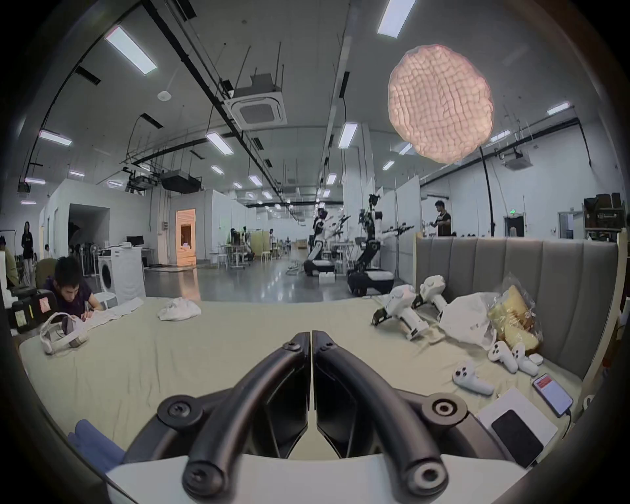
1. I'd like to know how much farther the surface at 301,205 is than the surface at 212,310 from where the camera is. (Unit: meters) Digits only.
6.51
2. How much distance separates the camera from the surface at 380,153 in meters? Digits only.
6.35
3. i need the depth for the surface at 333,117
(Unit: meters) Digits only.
4.16
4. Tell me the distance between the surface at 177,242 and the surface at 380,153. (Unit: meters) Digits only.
8.77
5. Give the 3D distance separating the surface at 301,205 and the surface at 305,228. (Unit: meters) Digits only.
0.98
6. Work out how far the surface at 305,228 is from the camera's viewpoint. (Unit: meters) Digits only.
7.25
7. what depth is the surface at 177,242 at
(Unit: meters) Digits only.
6.16
